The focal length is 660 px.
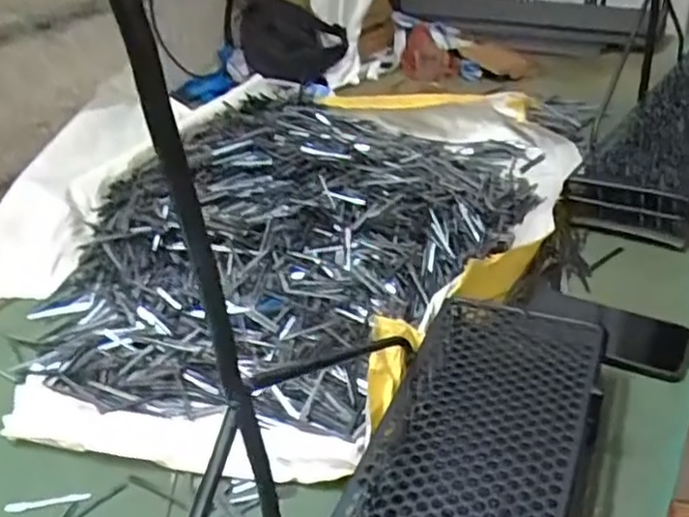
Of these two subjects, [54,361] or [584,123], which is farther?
[584,123]

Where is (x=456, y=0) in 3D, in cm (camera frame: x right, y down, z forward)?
(29.6, -67.9, 172.0)

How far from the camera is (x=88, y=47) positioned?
48.81 inches

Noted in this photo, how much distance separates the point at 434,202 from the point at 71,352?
1.449 feet

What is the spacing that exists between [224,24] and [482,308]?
3.648 feet

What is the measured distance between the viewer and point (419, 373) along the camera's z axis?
53.5cm

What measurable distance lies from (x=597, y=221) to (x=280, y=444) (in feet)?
1.595

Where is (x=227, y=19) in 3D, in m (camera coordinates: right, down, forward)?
(-0.257, -0.528, 1.479)

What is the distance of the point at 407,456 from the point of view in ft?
1.525

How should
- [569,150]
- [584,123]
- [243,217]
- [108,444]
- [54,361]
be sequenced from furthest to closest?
[584,123], [569,150], [243,217], [54,361], [108,444]

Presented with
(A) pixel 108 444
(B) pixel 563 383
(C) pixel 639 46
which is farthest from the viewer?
(C) pixel 639 46

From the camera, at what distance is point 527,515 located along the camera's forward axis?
41.1 centimetres

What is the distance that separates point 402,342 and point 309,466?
126 mm

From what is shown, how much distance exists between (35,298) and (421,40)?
108.5cm

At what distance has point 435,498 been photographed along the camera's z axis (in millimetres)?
435

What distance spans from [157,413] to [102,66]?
2.838 feet

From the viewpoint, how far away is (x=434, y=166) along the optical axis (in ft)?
2.983

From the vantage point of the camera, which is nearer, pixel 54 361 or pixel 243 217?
pixel 54 361

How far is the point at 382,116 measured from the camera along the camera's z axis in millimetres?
1098

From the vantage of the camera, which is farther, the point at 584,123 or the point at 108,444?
the point at 584,123

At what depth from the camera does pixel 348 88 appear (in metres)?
1.389

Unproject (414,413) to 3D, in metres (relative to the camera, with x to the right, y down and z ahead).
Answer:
(0.053, 0.118, 0.498)

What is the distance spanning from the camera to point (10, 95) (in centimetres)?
114.9
